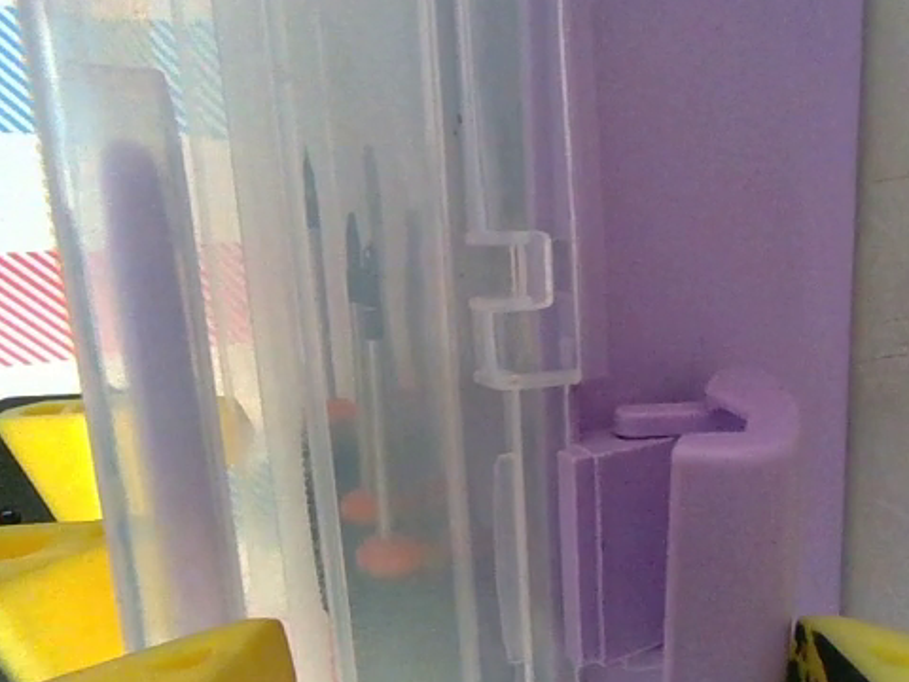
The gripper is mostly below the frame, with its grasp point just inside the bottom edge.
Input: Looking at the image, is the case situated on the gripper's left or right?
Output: left
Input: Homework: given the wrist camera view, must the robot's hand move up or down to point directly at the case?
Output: up
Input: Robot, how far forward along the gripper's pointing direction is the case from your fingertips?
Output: 2.6 cm
